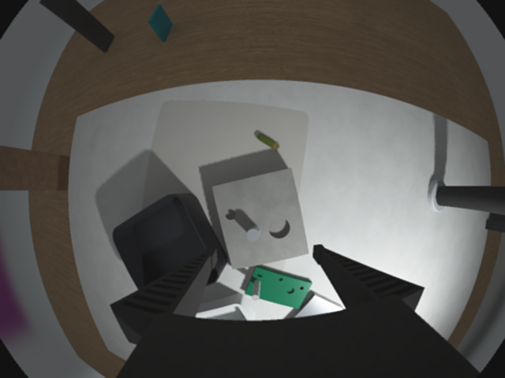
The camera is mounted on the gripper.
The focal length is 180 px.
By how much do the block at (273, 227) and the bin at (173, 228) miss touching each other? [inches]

Roughly 0.5 in

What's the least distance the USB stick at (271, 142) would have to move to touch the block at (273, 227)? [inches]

Roughly 1.7 in

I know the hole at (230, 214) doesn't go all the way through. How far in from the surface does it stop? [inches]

Roughly 0.3 in

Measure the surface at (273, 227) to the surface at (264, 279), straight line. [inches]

Roughly 4.8 in

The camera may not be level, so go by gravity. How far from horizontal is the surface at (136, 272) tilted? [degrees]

Roughly 90°

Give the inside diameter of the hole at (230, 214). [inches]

Roughly 0.8 in

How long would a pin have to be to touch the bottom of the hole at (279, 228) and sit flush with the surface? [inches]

Roughly 0.4 in

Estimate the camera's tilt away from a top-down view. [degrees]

Roughly 5°

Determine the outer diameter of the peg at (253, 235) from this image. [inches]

Roughly 0.9 in

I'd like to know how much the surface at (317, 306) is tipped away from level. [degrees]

Roughly 0°

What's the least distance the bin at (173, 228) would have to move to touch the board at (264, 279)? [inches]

Roughly 2.4 in

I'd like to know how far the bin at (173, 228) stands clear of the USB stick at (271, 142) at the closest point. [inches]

Roughly 7.1 in

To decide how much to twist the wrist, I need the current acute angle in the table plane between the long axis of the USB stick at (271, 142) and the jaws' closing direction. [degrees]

Roughly 34°

